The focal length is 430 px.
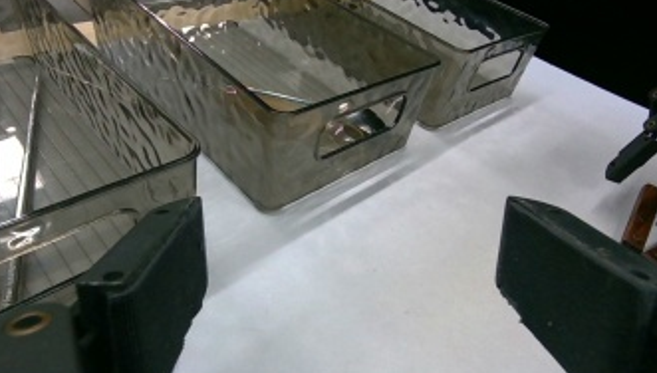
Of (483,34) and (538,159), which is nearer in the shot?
(538,159)

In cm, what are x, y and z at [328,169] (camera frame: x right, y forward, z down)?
(0.0, 28.9, -1.1)

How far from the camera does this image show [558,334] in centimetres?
7.9

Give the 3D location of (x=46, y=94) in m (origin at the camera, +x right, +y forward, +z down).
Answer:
(-0.214, 0.318, -0.070)

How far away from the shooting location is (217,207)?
0.885 ft

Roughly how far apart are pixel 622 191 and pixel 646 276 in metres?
0.367

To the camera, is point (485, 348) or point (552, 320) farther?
point (485, 348)

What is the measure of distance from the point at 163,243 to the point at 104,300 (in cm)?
1.6

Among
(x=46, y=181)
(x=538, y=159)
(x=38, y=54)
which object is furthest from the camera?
(x=538, y=159)

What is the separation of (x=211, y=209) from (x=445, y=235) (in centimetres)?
15.5

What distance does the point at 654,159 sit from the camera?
0.418 m

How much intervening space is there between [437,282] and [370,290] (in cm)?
4.4

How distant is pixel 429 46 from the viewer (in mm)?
350

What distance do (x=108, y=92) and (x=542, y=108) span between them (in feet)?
1.364

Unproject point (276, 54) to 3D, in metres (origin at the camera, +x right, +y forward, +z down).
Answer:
(-0.052, 0.434, -0.133)

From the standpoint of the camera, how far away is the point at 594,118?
0.468 m

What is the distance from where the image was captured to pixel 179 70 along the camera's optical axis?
282mm

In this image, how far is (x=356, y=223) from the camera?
0.927 ft

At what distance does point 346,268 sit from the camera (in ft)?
0.831

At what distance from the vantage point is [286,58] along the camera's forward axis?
431 mm

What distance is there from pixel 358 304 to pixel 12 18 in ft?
1.106

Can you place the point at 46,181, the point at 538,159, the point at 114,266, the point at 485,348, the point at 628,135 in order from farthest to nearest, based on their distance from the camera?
the point at 628,135
the point at 538,159
the point at 46,181
the point at 485,348
the point at 114,266

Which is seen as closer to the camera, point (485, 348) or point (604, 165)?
point (485, 348)
